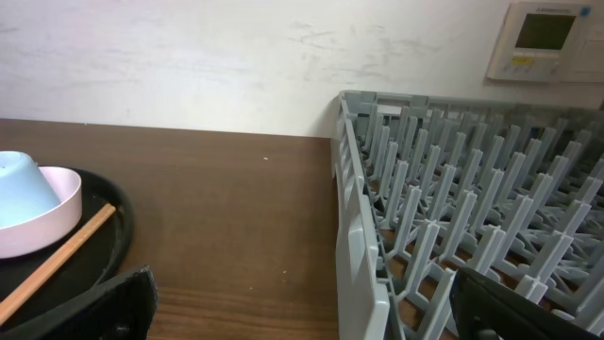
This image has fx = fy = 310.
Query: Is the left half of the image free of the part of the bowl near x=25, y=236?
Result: No
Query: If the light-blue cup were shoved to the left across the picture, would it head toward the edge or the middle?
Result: The edge
